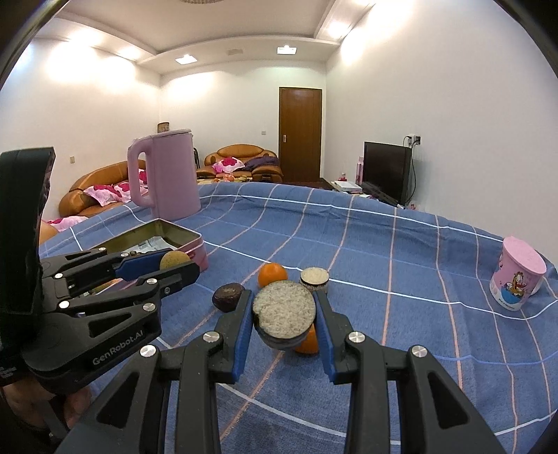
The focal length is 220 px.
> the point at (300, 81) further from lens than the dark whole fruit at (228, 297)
Yep
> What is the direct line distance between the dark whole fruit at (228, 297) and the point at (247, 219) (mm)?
264 millimeters
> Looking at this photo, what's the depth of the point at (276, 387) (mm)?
143 millimeters
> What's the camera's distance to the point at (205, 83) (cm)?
336.4 centimeters
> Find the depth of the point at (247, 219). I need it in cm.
45.4 centimeters
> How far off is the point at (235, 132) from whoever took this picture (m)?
3.899 meters
